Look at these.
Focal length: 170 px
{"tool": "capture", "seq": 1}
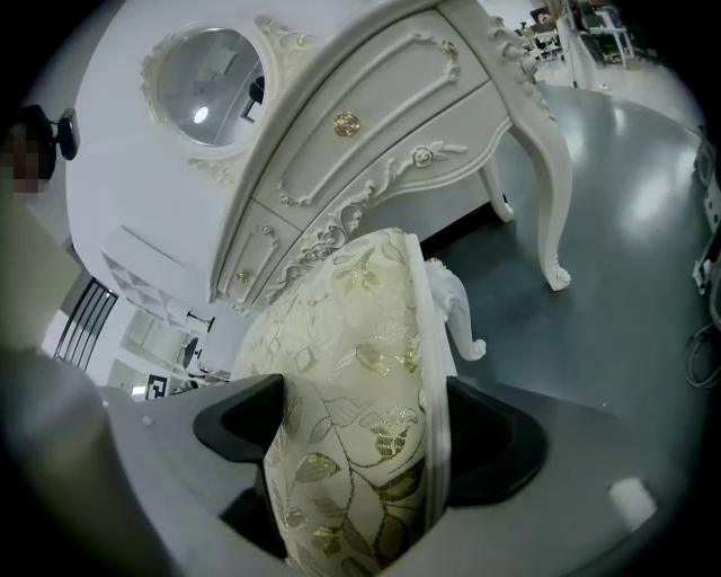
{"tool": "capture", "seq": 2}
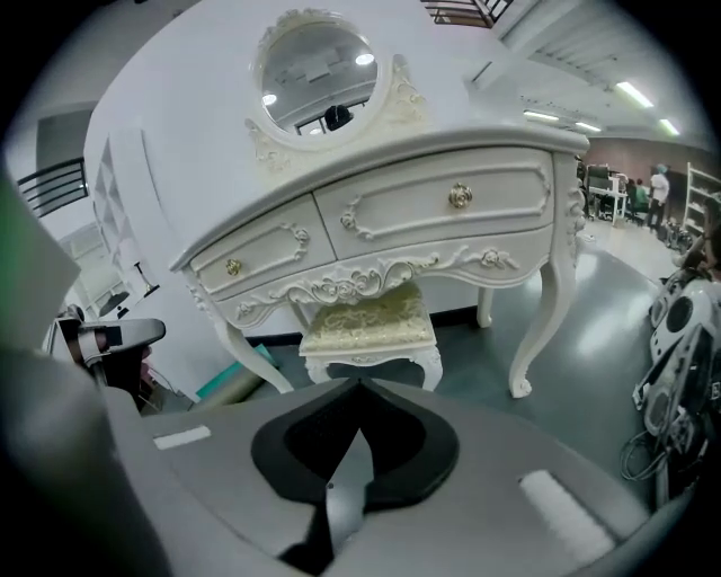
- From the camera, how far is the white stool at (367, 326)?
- About 41 centimetres.
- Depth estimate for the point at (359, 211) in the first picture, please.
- That's 27 centimetres.
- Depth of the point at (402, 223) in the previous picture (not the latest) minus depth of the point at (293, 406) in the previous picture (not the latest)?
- The point at (402, 223) in the previous picture (not the latest) is farther by 64 centimetres.
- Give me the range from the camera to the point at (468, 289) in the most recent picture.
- Its depth is about 71 centimetres.
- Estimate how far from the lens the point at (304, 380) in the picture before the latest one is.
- Close to 8 centimetres.
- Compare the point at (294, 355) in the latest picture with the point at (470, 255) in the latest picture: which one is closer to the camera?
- the point at (470, 255) in the latest picture
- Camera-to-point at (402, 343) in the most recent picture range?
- Estimated at 36 centimetres.
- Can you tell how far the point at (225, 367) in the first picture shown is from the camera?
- Its depth is about 95 centimetres.
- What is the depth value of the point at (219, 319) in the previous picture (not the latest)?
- 104 centimetres from the camera.
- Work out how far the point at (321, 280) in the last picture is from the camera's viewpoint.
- The depth is 31 centimetres.
